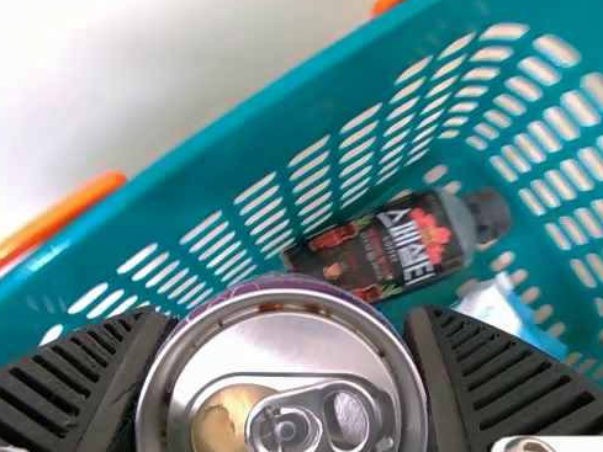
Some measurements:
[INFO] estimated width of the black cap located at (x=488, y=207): 25 mm
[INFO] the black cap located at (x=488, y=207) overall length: 36 mm
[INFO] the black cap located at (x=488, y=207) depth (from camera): 341 mm
